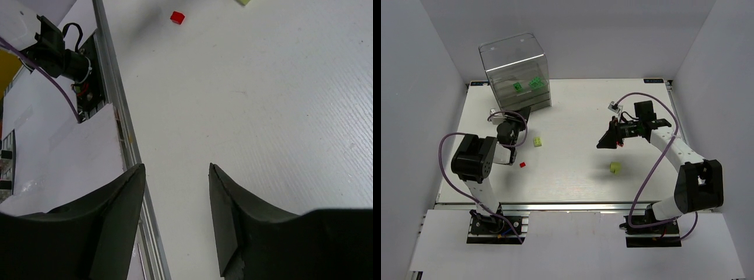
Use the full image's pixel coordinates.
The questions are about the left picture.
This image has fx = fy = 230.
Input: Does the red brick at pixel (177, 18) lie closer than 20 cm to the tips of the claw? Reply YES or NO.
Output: NO
